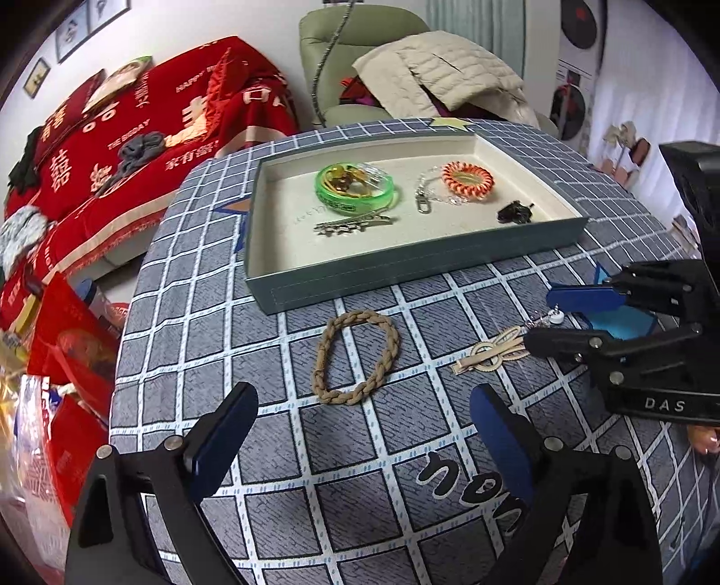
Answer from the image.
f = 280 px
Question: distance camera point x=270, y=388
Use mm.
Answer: 149 mm

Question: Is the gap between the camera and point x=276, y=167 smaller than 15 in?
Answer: yes

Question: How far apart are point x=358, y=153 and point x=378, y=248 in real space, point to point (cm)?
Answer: 17.1 cm

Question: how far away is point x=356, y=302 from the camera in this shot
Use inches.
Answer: 7.1 in

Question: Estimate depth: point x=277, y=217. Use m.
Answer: 0.248 m

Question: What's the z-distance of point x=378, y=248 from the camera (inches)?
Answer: 8.2 in

